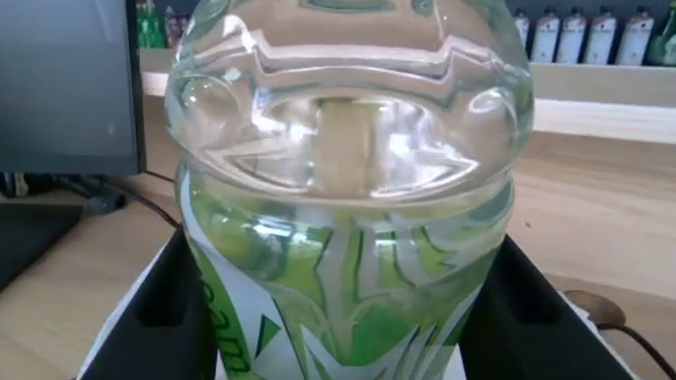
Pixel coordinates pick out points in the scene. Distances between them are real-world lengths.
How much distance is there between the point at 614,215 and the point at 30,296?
0.479m

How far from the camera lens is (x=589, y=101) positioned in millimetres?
244

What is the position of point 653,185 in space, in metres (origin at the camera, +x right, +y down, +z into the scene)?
(0.228, -0.003, 0.341)

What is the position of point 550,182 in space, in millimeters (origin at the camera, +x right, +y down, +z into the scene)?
(166, -5, 364)

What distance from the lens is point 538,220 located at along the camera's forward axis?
1.245ft

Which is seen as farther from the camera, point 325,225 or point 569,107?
point 569,107

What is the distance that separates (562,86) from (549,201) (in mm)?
133

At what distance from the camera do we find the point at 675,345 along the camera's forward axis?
0.326 m

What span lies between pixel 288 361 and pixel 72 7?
13.31 inches

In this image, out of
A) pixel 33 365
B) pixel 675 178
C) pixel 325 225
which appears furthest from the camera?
pixel 675 178

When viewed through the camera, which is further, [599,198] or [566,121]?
[599,198]

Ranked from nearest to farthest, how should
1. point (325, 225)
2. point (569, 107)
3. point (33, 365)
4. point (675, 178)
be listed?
point (325, 225)
point (569, 107)
point (33, 365)
point (675, 178)

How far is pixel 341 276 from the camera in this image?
7.1 cm

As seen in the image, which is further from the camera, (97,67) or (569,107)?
(97,67)

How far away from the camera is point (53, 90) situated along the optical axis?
12.75 inches

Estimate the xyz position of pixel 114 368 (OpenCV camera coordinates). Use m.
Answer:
(-0.035, 0.028, 0.066)

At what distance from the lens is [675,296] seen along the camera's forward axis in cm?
36.8

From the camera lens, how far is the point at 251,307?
0.077m

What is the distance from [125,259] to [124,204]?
11.8 cm

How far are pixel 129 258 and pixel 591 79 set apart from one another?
0.394m

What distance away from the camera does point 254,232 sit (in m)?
0.071

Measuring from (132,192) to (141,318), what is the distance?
485 millimetres

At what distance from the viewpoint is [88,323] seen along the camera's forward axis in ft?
1.071
